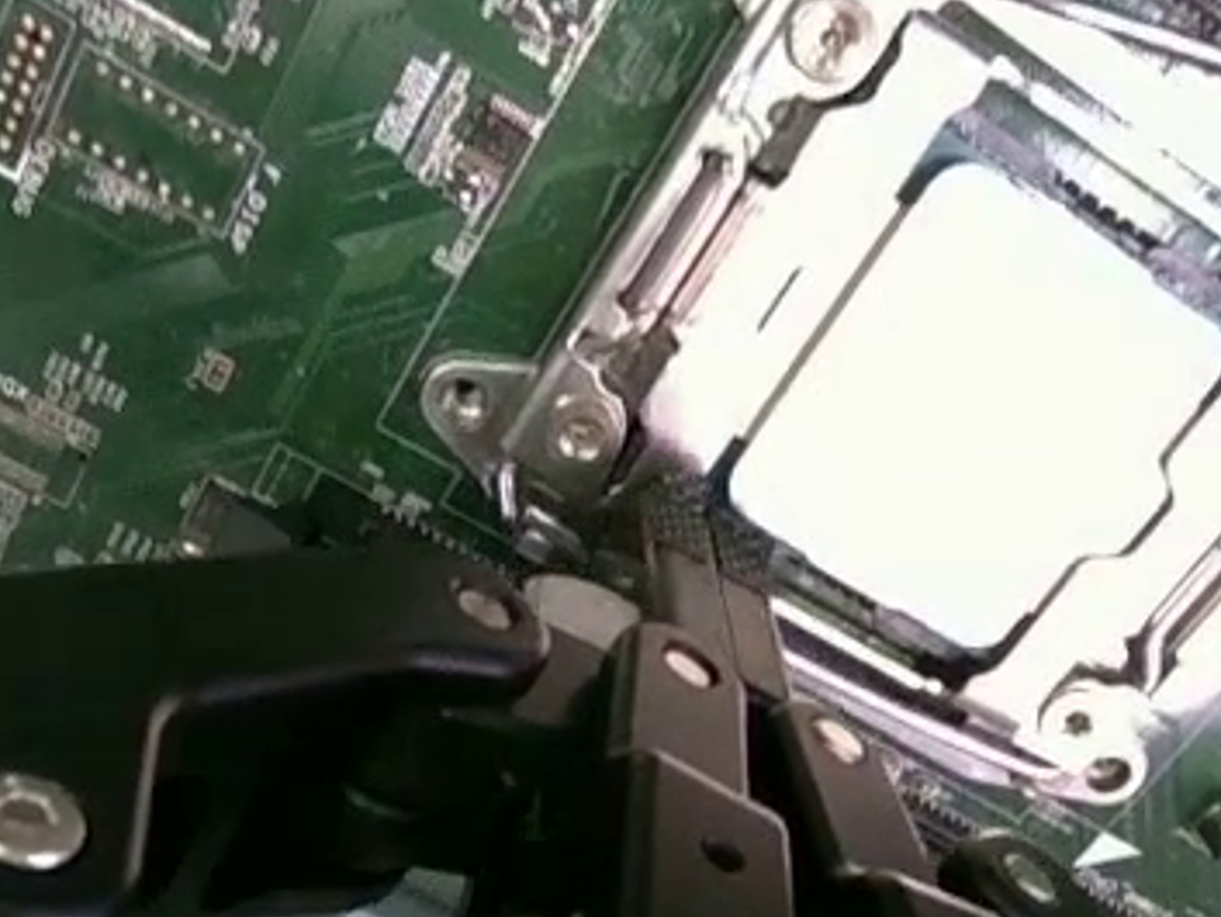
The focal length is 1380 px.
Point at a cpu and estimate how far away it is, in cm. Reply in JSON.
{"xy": [1001, 378], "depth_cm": 14.2}
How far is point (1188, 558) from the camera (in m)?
0.155
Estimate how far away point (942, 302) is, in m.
0.138
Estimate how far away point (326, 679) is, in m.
0.097
